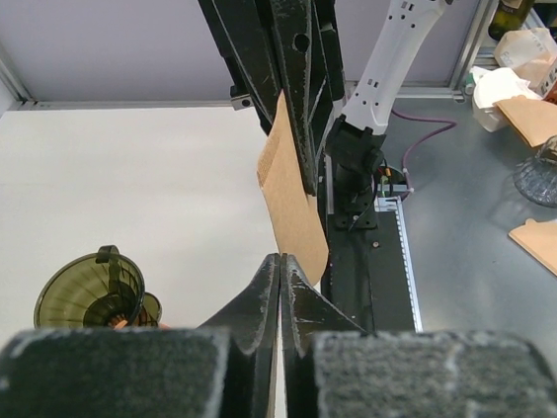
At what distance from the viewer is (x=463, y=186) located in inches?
27.42

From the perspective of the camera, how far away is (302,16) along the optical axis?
0.648ft

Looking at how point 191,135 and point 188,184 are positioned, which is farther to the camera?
point 191,135

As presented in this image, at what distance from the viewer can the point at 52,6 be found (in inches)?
30.71

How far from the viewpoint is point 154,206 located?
0.698 m

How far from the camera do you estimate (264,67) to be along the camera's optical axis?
20.7 cm

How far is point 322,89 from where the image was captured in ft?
0.796

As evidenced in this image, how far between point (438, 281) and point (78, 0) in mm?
847

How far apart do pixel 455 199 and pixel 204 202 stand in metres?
0.449

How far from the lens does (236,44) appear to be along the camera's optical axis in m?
0.205

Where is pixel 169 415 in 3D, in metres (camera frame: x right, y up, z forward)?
(-0.009, -0.016, 0.030)

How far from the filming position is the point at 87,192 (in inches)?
28.62

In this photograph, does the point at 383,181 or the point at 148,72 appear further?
the point at 148,72

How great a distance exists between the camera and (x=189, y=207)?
69.5cm

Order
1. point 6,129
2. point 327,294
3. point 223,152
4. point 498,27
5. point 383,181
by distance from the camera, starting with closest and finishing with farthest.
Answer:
point 327,294
point 383,181
point 223,152
point 6,129
point 498,27

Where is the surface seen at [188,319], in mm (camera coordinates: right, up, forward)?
(-134, -164, 569)

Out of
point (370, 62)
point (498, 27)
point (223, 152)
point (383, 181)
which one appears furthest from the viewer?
point (498, 27)

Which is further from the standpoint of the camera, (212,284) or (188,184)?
(188,184)

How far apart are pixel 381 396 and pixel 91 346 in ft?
0.083

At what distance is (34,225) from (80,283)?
1.181ft

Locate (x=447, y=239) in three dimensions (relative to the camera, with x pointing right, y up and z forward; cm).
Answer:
(28.0, -5.1, 63.0)

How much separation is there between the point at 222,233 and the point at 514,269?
472 mm

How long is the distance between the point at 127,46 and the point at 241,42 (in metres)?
0.752
